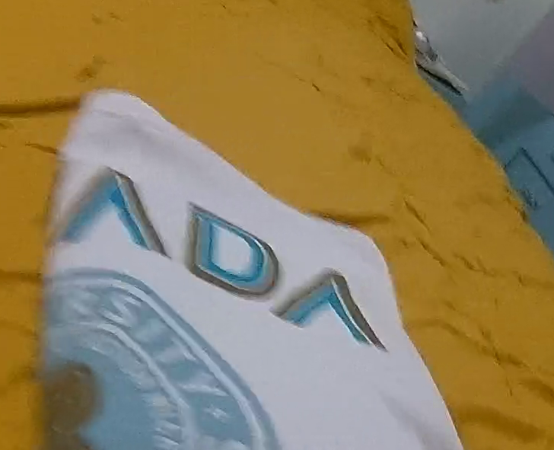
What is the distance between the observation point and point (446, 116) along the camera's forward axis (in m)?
1.158

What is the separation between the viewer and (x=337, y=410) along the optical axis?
0.299 meters

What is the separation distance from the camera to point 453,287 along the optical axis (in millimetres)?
555

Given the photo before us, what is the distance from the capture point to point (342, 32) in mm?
1246

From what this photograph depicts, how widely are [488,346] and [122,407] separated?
378 millimetres

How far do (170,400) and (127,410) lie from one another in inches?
0.88

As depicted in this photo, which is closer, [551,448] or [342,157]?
[551,448]

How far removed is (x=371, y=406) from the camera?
31.4 centimetres

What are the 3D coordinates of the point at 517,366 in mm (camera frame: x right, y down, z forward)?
(231, 128, 501)

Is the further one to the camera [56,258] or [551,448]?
[551,448]

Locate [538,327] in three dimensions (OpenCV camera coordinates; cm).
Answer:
(30.1, 10.7, 60.2)

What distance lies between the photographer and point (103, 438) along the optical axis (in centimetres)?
21.7

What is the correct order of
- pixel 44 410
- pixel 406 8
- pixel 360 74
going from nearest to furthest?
1. pixel 44 410
2. pixel 360 74
3. pixel 406 8

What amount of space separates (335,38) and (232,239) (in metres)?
0.869

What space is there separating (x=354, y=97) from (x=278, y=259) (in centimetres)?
54.5

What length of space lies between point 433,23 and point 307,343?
7.232 ft

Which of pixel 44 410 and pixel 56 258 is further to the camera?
pixel 56 258

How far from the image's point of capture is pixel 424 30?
88.28 inches

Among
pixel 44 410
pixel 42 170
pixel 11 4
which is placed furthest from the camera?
pixel 11 4

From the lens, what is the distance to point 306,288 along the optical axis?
37.9 centimetres

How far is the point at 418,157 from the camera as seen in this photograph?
81.9 cm

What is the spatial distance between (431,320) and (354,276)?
104mm

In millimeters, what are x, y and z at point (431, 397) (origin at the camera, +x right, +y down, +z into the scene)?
(100, 109, 348)
